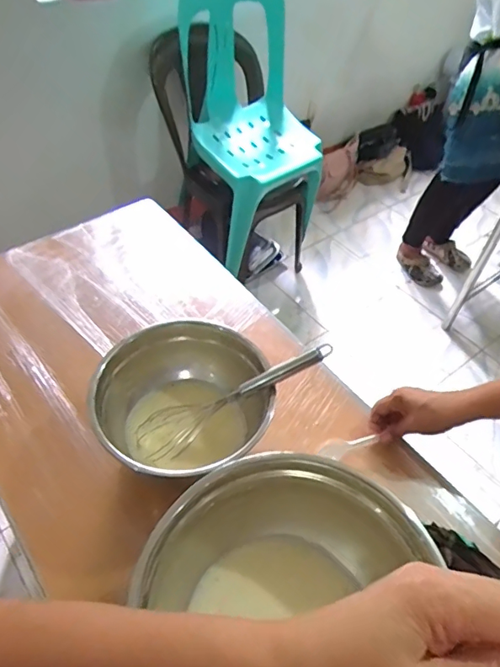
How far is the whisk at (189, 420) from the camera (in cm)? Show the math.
Edge pixels: (148, 461), (326, 343)
True size ≈ 26.6 cm
Size in the image = sqrt((326 - 148)^2 + (461 - 343)^2) = 214 px
Focal length ≈ 490 px
Depth = focal length * true size / size in the image = 490 * 26.6 / 214 = 60.9 cm
